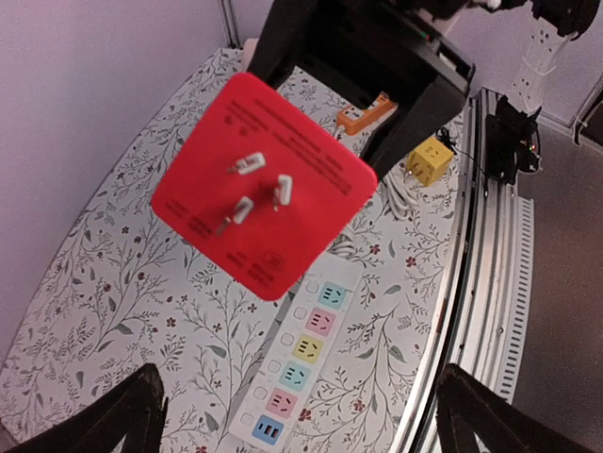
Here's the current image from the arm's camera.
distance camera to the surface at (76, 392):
41 centimeters
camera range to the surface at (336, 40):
16 centimeters
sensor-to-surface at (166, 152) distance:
65 centimeters
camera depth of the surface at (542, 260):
47 centimeters
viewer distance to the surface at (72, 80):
46 centimeters
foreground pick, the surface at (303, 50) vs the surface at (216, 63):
the surface at (303, 50)
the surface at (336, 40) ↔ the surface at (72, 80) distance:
56 centimeters
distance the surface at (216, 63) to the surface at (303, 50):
76 centimeters
